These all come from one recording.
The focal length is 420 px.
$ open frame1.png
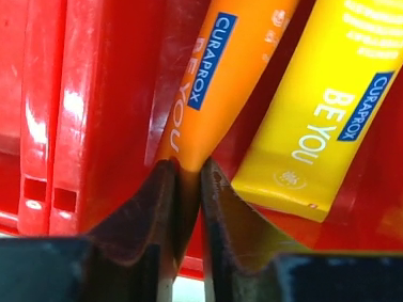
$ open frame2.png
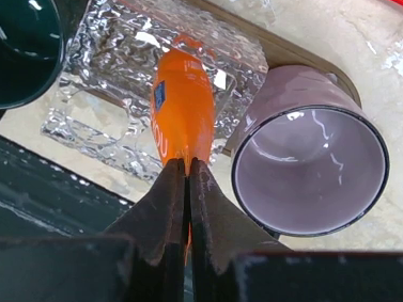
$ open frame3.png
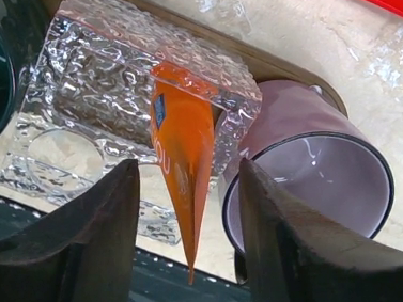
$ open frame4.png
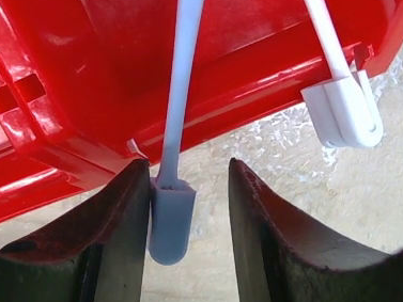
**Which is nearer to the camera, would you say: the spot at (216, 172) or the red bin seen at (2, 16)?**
the red bin seen at (2, 16)

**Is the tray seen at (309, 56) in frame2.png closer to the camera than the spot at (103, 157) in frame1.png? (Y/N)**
N

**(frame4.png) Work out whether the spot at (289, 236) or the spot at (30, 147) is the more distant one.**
the spot at (30, 147)

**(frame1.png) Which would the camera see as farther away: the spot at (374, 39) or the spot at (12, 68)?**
the spot at (12, 68)

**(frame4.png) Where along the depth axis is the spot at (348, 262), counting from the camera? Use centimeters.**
approximately 4.1 cm

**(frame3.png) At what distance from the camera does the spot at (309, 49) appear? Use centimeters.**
approximately 29.6 cm

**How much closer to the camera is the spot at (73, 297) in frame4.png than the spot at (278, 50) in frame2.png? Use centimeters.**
24.3 cm

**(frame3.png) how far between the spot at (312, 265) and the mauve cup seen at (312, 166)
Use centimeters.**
approximately 23.6 cm

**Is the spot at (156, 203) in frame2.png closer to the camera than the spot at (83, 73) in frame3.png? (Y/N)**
Y

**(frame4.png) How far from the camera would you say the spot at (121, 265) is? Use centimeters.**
approximately 8.7 cm

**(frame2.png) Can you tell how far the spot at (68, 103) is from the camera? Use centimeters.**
approximately 23.7 cm

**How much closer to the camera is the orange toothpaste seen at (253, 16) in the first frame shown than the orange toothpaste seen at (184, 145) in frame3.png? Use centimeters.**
3.0 cm

